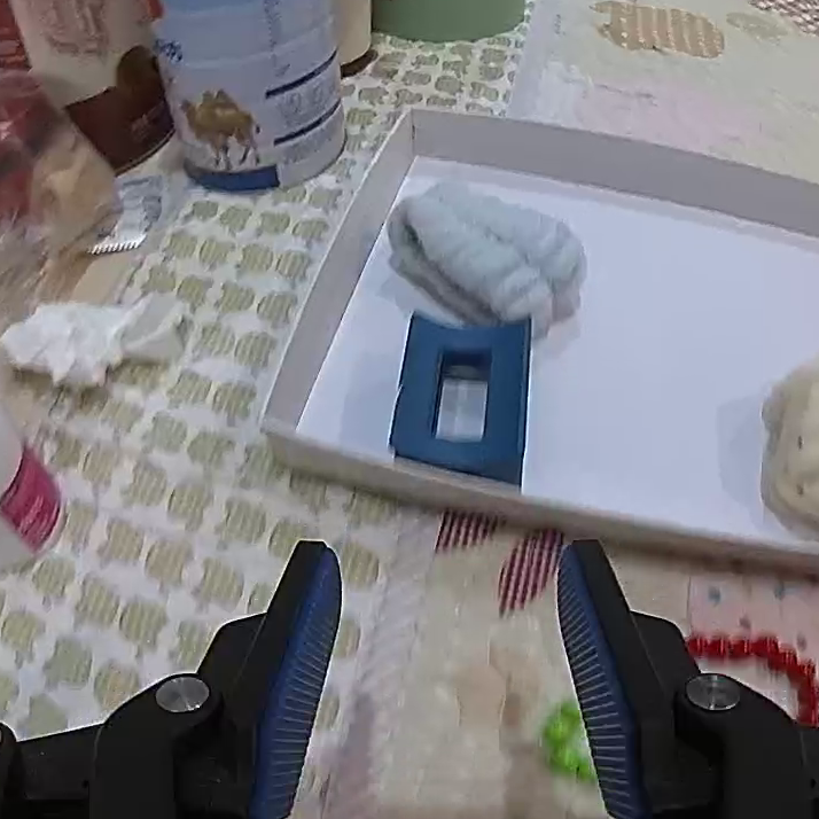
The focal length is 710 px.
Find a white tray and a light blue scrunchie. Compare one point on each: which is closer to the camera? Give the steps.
White tray: at (680, 317), depth: about 31.8 cm
Light blue scrunchie: at (492, 264), depth: about 28.6 cm
Compare the depths: 28.6 < 31.8
Answer: light blue scrunchie
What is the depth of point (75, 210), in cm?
31.7
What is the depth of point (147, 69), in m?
0.361
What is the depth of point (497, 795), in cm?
20.1
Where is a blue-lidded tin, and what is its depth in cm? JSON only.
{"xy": [240, 23], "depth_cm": 28.8}
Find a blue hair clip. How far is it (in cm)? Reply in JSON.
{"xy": [463, 402], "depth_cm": 28.7}
